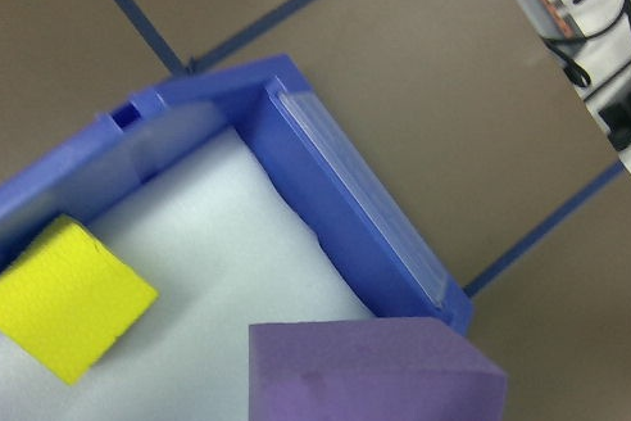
What's the depth of the blue bin at [262, 98] in this frame, in cm? Roughly 32.3 cm from the viewpoint.
Grasp planning: width of the yellow block at [68, 297], in cm? About 5.8 cm.
What distance separates the purple foam block at [376, 412] from the camera, in cm? Estimated at 13.1 cm.
